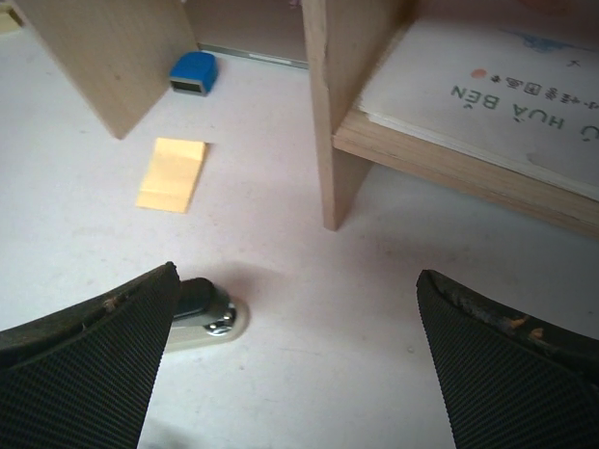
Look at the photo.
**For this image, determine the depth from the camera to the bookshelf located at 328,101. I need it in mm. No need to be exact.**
199 millimeters.

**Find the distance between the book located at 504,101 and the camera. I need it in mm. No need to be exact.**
202 millimeters.

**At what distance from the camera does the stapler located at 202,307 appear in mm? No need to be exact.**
246 millimeters.

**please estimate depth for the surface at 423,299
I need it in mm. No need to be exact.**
144 millimeters.

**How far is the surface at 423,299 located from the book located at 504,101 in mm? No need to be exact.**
127 millimeters.

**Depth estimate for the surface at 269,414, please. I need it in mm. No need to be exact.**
265 millimeters.

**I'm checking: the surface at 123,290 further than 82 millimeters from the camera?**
Yep.

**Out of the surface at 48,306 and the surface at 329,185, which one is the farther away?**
The surface at 48,306.

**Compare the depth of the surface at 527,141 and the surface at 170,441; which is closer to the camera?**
The surface at 527,141.

